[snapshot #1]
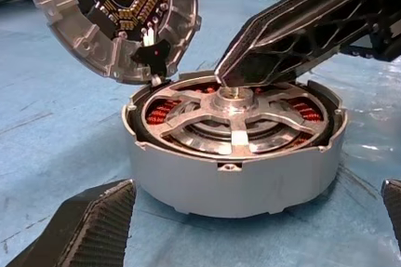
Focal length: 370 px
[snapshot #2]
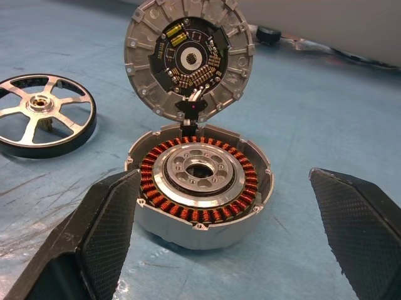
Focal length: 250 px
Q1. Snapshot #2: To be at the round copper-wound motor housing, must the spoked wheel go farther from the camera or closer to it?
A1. closer

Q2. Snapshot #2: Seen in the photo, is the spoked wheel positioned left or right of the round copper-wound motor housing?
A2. left

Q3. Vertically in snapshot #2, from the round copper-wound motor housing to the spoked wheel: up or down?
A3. up

